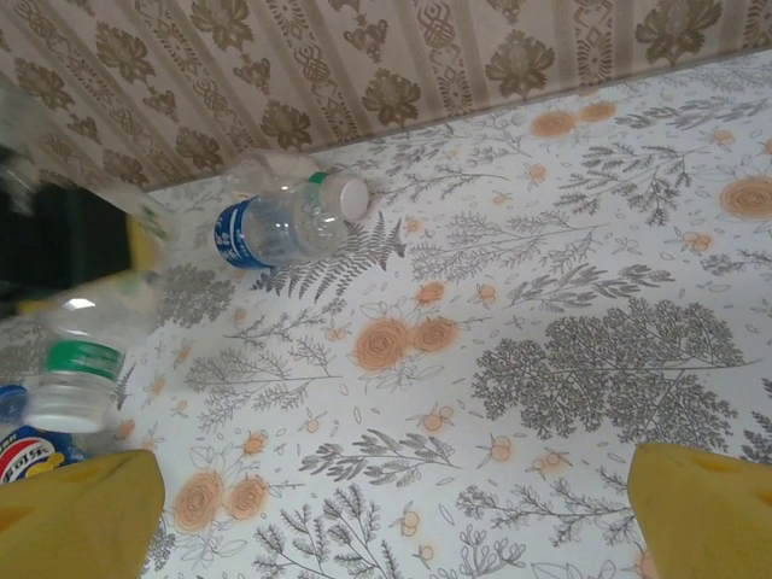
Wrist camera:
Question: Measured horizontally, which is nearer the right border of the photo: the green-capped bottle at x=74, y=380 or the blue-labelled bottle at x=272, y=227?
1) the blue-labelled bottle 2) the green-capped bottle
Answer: 1

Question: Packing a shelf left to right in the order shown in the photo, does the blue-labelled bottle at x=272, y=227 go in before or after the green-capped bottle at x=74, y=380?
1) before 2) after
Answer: 2

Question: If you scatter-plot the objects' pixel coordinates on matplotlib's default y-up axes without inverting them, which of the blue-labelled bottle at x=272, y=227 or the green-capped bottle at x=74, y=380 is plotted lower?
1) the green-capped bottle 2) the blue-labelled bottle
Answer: 2

